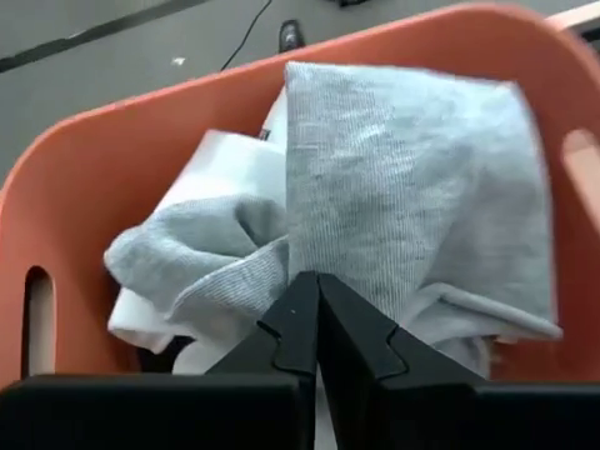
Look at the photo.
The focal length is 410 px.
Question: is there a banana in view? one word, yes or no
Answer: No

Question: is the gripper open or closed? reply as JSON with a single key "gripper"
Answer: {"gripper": "closed"}

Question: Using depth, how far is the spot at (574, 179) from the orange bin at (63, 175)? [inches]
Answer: Approximately 7in

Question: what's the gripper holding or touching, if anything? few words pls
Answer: Looks like grey fabric

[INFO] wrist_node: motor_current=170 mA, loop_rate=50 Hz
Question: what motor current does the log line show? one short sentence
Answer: The motor current is 170 mA.

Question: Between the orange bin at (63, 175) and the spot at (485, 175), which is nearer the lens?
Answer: The spot at (485, 175)

